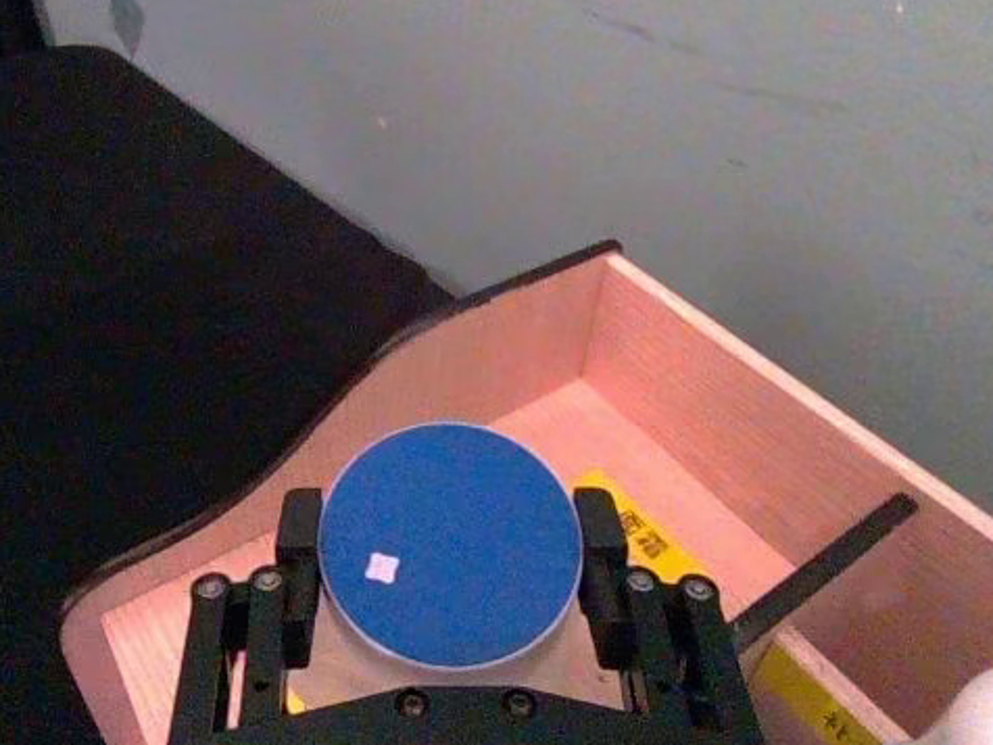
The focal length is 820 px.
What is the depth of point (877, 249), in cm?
26.8
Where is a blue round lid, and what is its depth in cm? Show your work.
Location: (449, 539)
Endpoints: (320, 545), (580, 545)
Size in the image = 580 - 320 = 260 px
Real size ≈ 4.6 cm
Distance = focal length × real size / size in the image = 820 × 4.6 / 260 = 14.5 cm
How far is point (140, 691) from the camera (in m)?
0.202
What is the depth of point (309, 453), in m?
0.231
